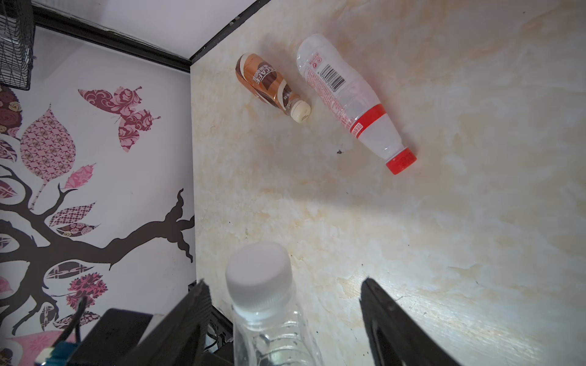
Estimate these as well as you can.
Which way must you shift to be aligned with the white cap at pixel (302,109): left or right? Right, no doubt.
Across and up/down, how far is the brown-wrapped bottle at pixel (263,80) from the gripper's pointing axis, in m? It's 0.03 m to the left and 0.06 m up in the gripper's frame.
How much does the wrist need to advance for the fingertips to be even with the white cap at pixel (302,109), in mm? 276 mm ahead.
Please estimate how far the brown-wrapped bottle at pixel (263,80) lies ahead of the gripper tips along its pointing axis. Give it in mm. About 318 mm, forward only.
